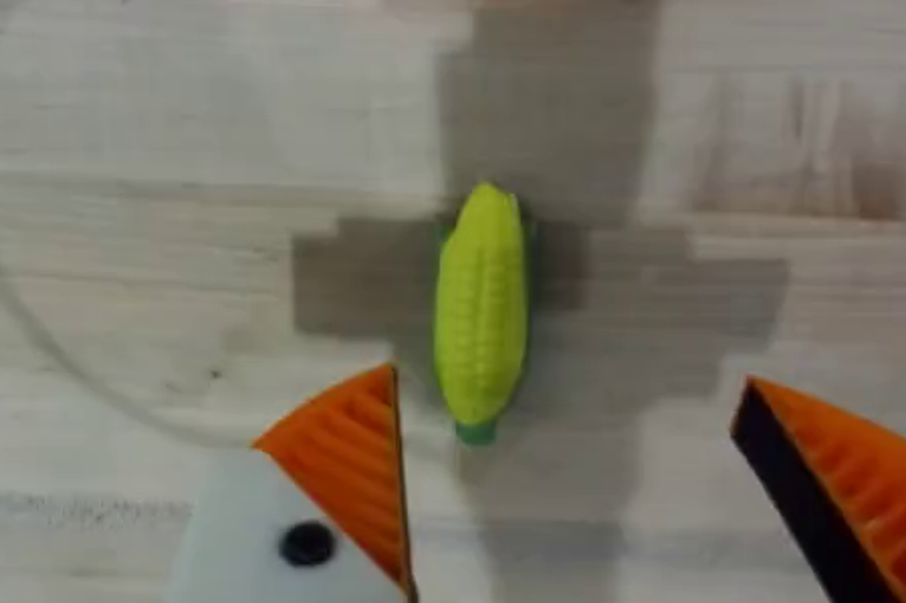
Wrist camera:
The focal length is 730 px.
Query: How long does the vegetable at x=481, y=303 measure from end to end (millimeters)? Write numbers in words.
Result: Ninety-six millimetres
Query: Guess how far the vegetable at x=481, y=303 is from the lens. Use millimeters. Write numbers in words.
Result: Two hundred fifty-two millimetres
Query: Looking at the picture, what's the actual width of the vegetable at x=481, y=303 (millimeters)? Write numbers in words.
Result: Thirty-three millimetres
